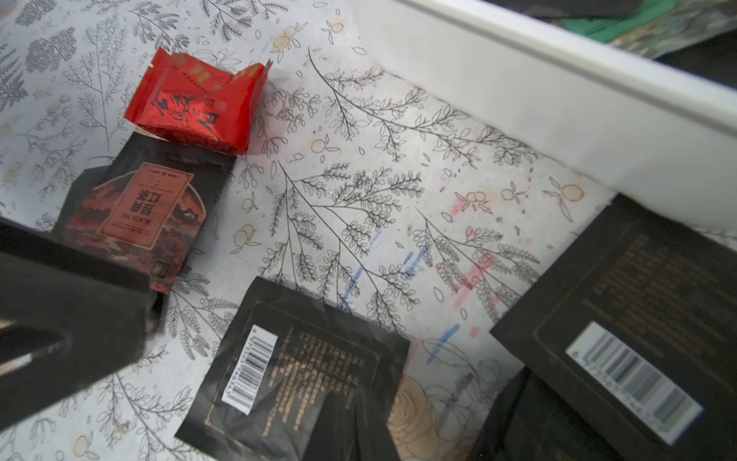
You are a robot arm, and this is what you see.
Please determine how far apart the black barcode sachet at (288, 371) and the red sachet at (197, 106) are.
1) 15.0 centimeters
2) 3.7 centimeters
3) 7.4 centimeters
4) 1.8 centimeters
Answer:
1
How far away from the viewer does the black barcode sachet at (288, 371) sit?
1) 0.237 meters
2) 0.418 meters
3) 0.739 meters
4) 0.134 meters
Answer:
4
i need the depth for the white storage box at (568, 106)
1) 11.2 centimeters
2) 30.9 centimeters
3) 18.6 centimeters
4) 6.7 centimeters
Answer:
1
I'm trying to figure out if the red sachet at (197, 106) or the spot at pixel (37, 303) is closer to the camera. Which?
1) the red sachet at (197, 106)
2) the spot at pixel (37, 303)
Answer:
2
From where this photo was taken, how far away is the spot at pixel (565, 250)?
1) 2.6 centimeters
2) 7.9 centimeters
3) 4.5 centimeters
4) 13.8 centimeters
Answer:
4
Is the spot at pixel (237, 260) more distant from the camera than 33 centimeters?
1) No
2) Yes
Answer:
1
